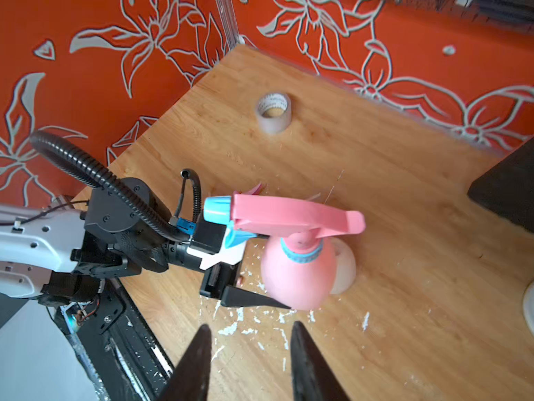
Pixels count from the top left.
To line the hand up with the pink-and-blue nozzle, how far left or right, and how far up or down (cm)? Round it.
2 cm right; 2 cm up

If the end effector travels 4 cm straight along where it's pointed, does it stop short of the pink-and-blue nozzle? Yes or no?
Yes

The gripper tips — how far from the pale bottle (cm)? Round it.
30 cm

